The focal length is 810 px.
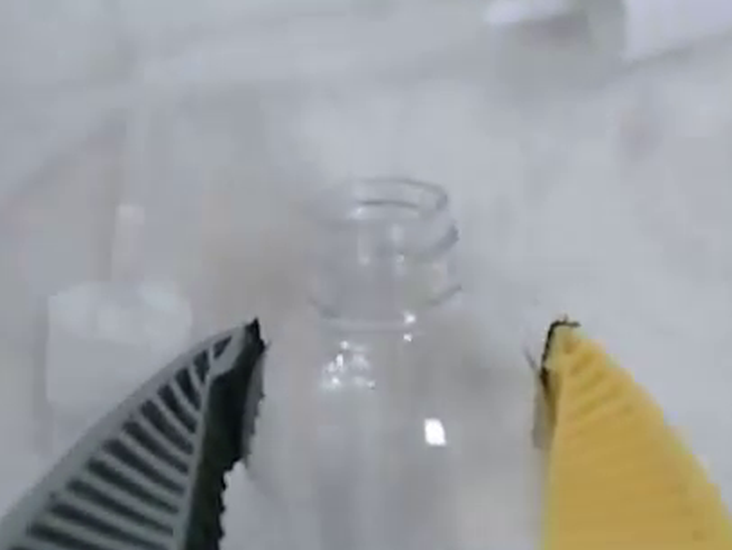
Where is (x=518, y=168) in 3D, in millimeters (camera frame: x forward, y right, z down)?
(140, 26, -18)

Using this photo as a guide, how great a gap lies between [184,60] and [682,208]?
90 millimetres

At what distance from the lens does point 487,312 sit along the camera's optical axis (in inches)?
5.54

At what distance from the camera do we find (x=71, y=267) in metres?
0.154

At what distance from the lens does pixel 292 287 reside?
149 mm

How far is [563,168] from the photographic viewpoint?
140 millimetres

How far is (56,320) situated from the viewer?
157 mm

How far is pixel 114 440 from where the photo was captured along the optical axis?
102mm

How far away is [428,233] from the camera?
0.465ft

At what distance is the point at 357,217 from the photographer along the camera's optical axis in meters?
0.143

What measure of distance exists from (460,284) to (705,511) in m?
0.057

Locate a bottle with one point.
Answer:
[390,467]

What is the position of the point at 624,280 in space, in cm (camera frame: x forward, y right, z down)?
(14.3, 4.5, 0.1)

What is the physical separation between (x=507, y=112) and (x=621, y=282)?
3.6cm

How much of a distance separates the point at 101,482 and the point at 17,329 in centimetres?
7.4
